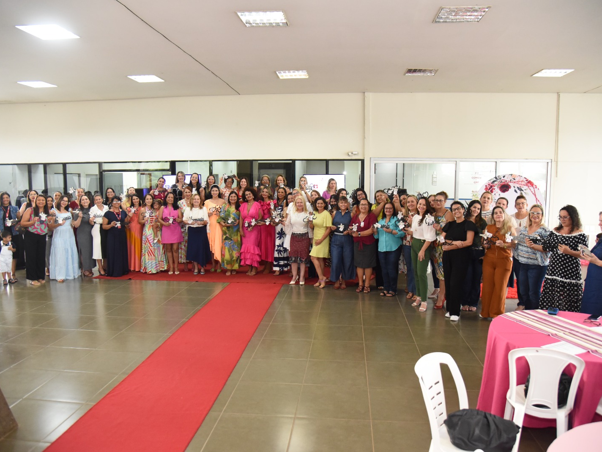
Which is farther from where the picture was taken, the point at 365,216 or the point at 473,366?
the point at 365,216

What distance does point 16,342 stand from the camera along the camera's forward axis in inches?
176

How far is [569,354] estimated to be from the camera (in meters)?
2.20

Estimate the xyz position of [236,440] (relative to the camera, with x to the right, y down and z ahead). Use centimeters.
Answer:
(-44, 148, 275)

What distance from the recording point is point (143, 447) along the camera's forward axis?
266cm

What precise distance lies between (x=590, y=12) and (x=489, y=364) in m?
4.83

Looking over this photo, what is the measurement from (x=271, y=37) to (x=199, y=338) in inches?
170

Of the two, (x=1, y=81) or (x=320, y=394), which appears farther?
(x=1, y=81)

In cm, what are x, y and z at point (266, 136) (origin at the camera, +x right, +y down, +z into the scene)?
(-81, -213, 946)

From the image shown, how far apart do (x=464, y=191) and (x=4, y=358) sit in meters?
8.95

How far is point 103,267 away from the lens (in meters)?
8.00

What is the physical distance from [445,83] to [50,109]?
372 inches

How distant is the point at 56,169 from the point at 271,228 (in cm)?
633

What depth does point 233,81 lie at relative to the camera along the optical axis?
325 inches

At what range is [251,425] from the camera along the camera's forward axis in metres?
2.92

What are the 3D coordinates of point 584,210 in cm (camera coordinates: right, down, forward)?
(657, -37, 926)

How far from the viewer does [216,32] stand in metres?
5.70

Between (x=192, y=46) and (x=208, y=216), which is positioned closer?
(x=192, y=46)

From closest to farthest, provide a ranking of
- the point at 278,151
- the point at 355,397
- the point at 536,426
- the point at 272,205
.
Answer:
the point at 536,426
the point at 355,397
the point at 272,205
the point at 278,151

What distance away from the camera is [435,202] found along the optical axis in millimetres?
5525

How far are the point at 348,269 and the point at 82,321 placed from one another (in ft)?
13.0

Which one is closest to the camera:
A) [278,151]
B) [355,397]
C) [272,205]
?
[355,397]

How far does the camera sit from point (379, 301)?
6004 mm
